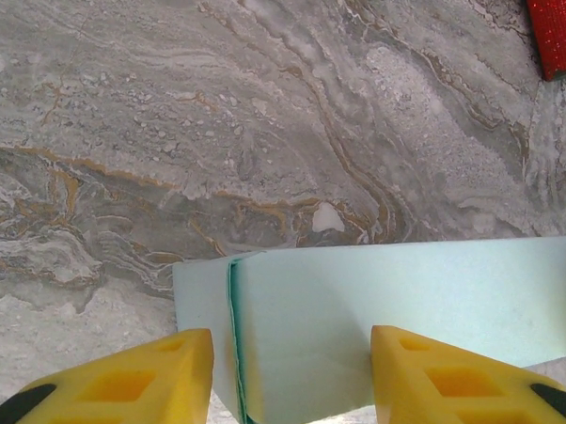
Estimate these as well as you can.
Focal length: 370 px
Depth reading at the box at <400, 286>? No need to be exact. 11 centimeters.
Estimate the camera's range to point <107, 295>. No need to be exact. 17 centimeters.
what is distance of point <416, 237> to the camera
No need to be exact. 24 centimeters.
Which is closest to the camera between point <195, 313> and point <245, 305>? Point <245, 305>.
